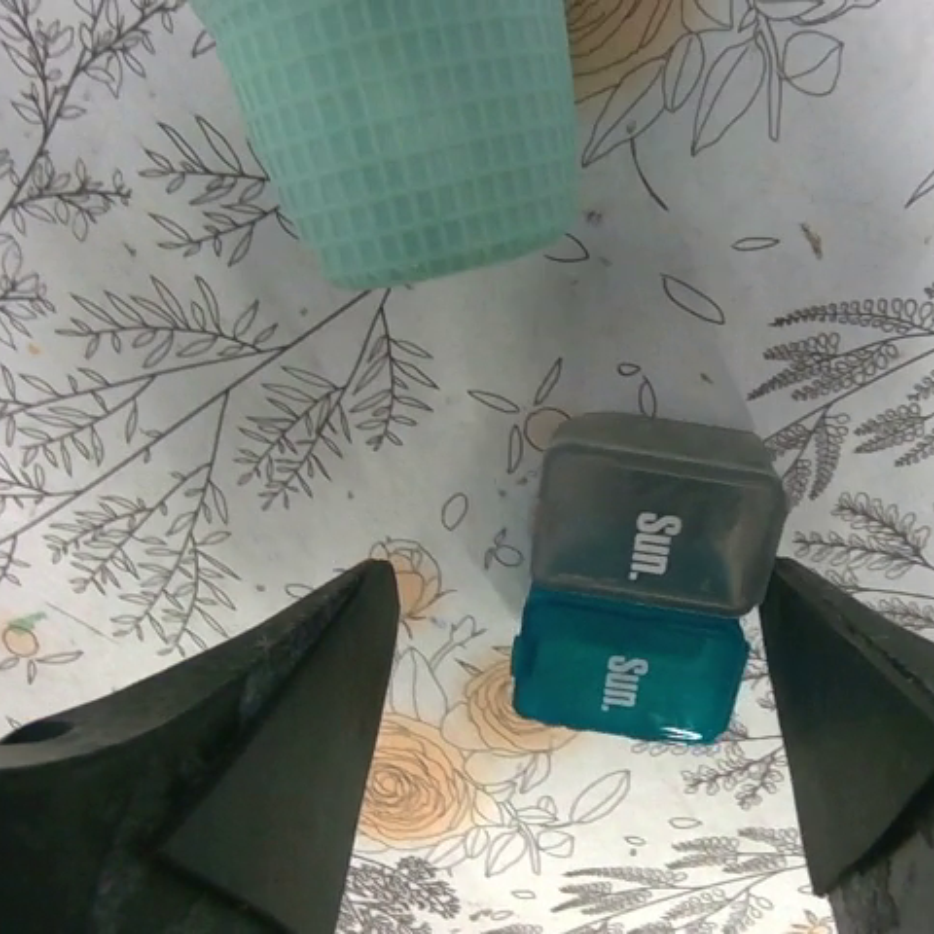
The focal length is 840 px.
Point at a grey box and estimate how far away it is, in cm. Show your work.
Position in the image: (662, 497)
Edge pixels: (539, 493), (780, 530)
Span in pixels = sqrt((780 - 539)**2 + (530 - 493)**2) = 244 px
Actual span ~ 3.9 cm
Depth = focal length * actual span / span in pixels = 840 * 3.9 / 244 = 13.4 cm
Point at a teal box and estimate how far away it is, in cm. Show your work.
Position in the image: (627, 670)
Edge pixels: (512, 651), (737, 686)
Span in pixels = sqrt((737 - 512)**2 + (686 - 651)**2) = 228 px
Actual span ~ 3.9 cm
Depth = focal length * actual span / span in pixels = 840 * 3.9 / 228 = 14.4 cm
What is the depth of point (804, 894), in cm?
20.2
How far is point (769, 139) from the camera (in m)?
0.131
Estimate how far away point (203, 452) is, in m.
0.163
